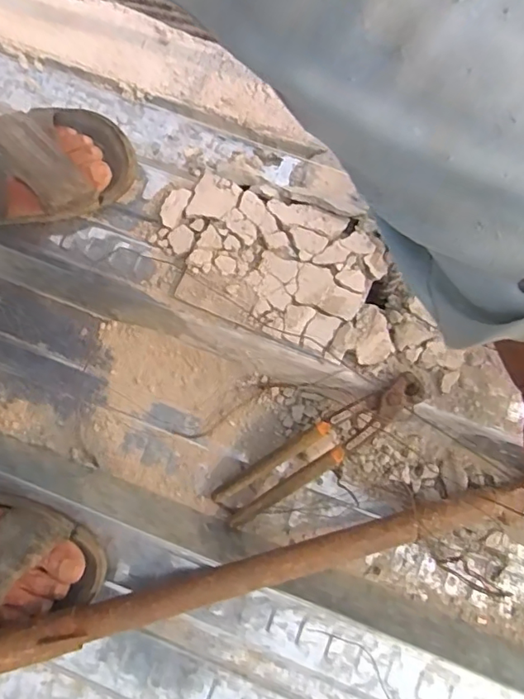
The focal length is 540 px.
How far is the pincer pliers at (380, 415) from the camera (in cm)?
50.2
